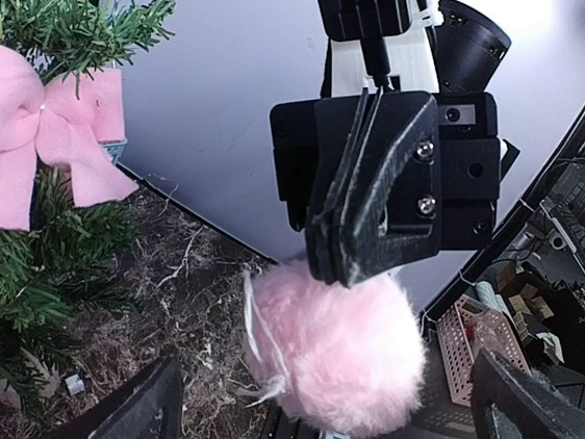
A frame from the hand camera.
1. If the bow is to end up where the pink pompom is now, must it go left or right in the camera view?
Right.
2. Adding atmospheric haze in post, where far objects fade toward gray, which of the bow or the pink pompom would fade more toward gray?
The bow.
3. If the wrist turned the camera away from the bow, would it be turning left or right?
Right.
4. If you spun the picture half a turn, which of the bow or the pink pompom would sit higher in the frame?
The pink pompom.
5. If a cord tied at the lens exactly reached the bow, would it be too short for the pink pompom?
No.
